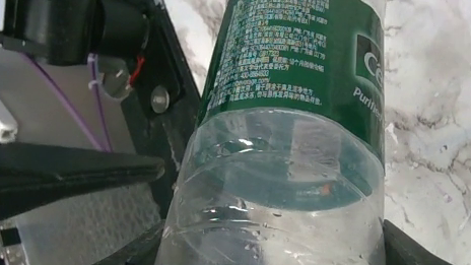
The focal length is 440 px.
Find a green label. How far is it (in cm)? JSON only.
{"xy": [295, 61], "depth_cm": 12.1}
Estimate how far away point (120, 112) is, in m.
0.550
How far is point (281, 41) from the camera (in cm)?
12.4
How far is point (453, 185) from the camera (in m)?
0.327
